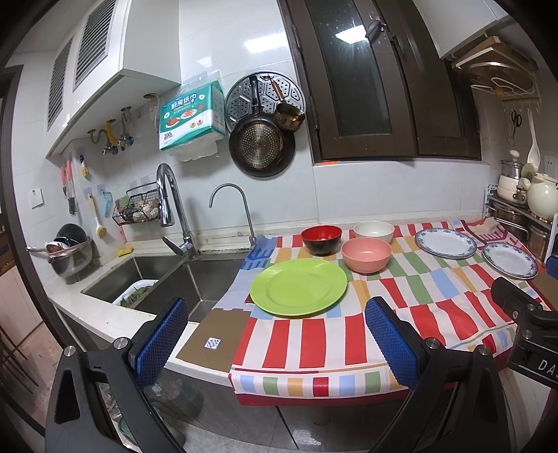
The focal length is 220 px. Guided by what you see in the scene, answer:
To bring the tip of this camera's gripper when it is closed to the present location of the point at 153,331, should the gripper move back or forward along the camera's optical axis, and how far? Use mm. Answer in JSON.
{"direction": "back", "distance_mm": 53}

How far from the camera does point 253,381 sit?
0.270 metres

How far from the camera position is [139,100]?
0.627 m

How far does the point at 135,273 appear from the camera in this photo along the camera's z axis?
0.939 metres

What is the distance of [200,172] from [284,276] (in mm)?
529

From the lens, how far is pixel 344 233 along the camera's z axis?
0.702 meters

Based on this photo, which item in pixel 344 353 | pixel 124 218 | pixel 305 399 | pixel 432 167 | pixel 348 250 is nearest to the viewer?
pixel 305 399

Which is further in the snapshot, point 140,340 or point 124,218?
point 124,218

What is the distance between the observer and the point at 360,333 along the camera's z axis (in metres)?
0.319

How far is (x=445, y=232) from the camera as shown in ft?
1.872

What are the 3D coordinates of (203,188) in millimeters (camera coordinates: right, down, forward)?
(-289, -189, 797)

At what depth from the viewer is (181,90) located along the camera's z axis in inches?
25.53

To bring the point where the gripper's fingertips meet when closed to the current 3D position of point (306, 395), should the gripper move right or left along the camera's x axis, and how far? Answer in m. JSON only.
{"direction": "right", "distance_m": 0.044}

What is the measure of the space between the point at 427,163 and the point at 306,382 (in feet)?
2.448

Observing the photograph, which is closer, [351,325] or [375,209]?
[351,325]

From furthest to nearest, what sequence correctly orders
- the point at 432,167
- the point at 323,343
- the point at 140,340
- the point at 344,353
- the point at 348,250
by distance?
the point at 432,167, the point at 348,250, the point at 323,343, the point at 344,353, the point at 140,340

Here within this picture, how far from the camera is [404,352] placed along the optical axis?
2.61 inches

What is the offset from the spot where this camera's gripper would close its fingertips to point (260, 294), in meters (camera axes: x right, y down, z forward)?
(-0.035, 0.093, 0.331)

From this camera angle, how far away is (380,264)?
0.444 metres

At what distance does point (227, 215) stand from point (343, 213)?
0.436m

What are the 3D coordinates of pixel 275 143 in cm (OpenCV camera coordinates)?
(-0.3, -29.5, 63.5)

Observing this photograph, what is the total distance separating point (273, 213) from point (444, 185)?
66.3 centimetres

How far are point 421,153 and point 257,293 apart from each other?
749 mm

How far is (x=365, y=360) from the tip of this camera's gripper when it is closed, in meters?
0.242

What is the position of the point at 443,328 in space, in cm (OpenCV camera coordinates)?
(29.0, 16.0, 26.3)

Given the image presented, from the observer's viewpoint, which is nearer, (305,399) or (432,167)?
(305,399)

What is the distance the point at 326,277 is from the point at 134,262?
978 mm
